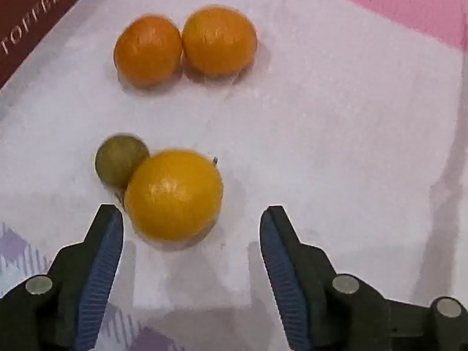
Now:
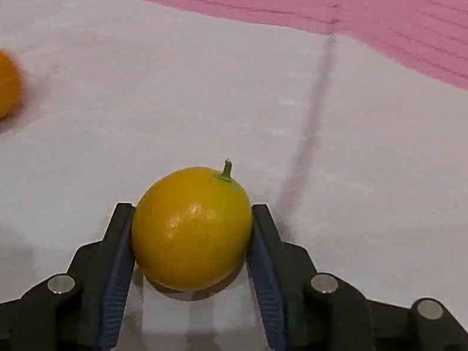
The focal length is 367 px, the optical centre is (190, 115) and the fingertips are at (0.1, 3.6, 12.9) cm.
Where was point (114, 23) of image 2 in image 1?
[305, 5]
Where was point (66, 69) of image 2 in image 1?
[274, 40]
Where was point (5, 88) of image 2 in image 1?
[245, 47]
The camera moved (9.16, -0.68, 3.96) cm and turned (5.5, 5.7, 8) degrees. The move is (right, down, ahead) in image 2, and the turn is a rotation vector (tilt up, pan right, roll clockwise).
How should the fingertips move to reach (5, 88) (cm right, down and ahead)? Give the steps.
In image 1: (245, 47)
Lens distortion: too large to triangulate
Depth by eye ~ 15.3 cm
Right of the camera ~ -8.5 cm
Down from the camera ~ -1.2 cm
Offset = (right, down, depth) - fingertips = (-8.5, -1.2, 15.3) - (0.1, 3.6, 12.9) = (-8.6, -4.8, 2.4) cm
Between the fingers? no
